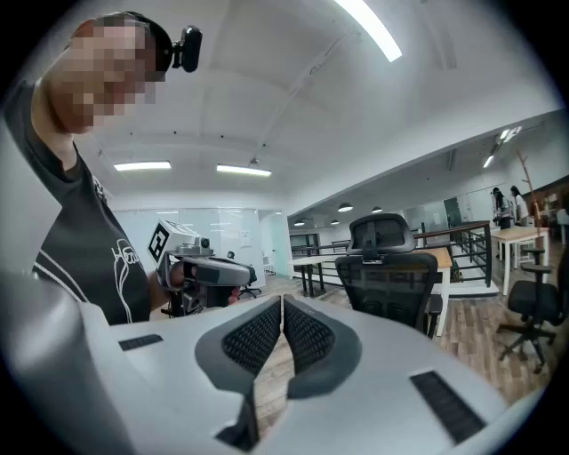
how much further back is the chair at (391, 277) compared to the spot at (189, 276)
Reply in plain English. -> Subtracting the depth of the spot at (189, 276) from that of the chair at (391, 277) gives 35 cm.
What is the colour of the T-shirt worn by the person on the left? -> Black
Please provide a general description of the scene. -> The photo shows a bright indoor workspace with white walls, a wood-patterned floor, office chairs and tables. A person with a blurred face stands on the left beside a hand-held device bearing a black-and-white marker, while the jaws of a gripper occupy the foreground. Other people are visible in the background on the right.
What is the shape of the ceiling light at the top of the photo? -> The ceiling light is a long, narrow strip.
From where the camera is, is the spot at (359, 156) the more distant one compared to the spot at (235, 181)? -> No
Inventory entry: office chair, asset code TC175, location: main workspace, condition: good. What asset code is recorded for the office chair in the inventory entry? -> TC175
